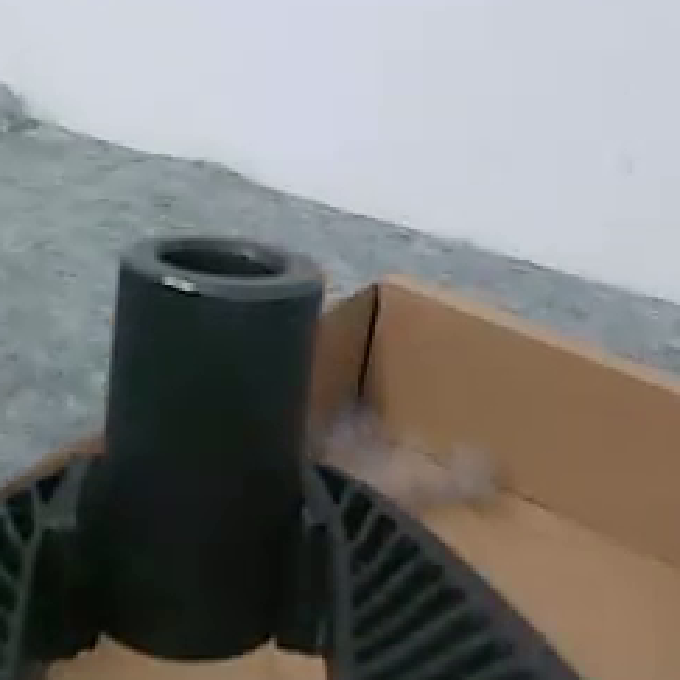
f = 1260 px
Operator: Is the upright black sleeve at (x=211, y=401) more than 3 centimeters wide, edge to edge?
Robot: nope
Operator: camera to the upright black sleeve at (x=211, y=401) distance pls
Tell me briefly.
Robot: The distance from the camera to the upright black sleeve at (x=211, y=401) is 10.7 centimeters.
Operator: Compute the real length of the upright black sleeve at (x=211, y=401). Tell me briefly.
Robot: The longest measurement of the upright black sleeve at (x=211, y=401) is around 3.9 centimeters.
